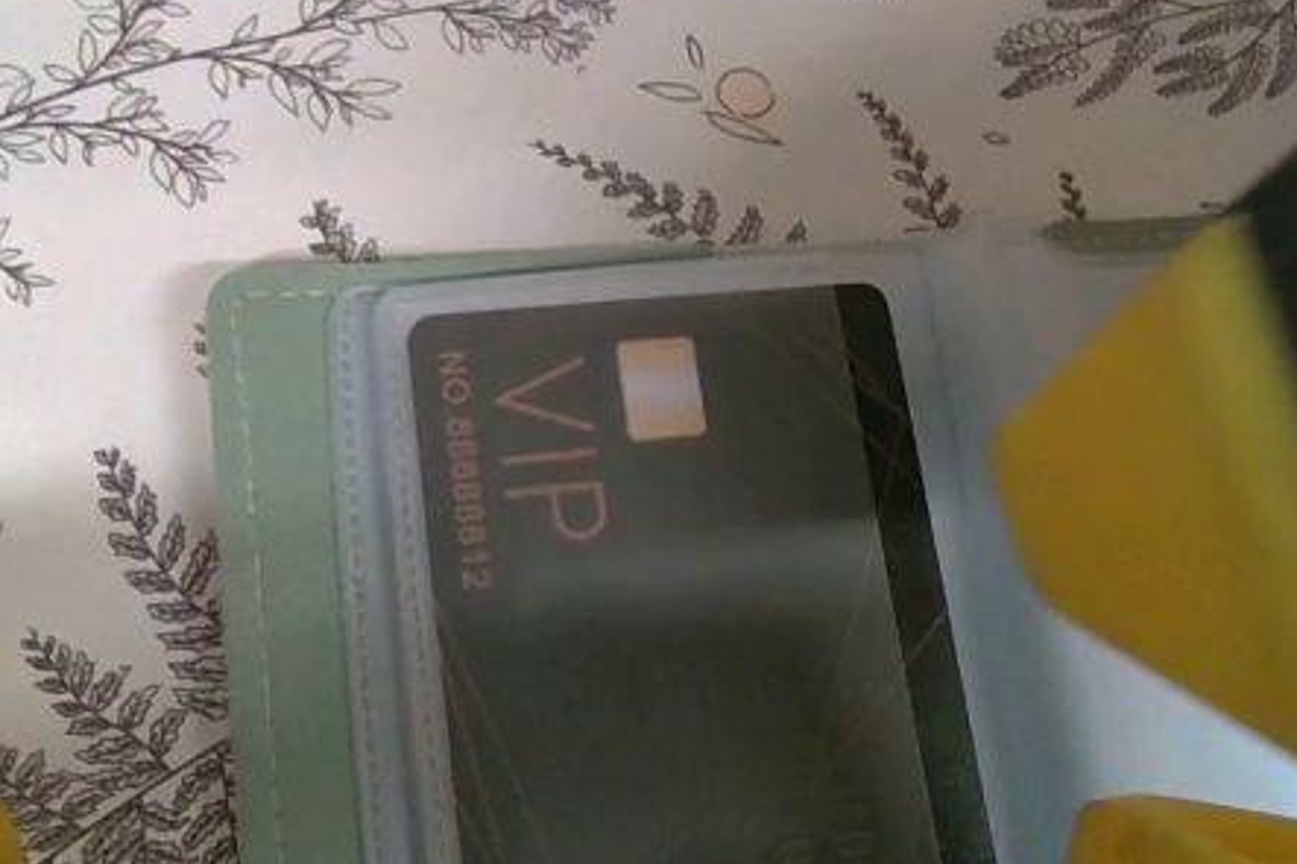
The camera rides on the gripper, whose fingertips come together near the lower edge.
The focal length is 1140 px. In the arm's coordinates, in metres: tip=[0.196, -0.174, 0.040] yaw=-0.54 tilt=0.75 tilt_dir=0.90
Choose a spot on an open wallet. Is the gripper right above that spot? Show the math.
Open wallet: pixel (279, 689)
Where the gripper would land: (563, 832)
Gap right in the image ≈ -0.028 m
Gap up in the image ≈ 0.014 m
Image right, in the arm's axes = (cos(yaw), sin(yaw)) = (cos(-0.54), sin(-0.54)) = (0.858, -0.514)
Image up, in the arm's axes = (-sin(yaw), cos(yaw)) = (0.514, 0.858)
Move = gap right × image right + gap up × image up = -0.028 × (0.858, -0.514) + 0.014 × (0.514, 0.858) = (-0.017, 0.026) m
Target = tip + move = (0.196, -0.174) + (-0.017, 0.026) = (0.179, -0.148) m
Distance to move = √((-0.017)² + 0.026²) = 0.031 m
Lined up (within 0.02 m)? 0.031 ≥ 0.02, so no
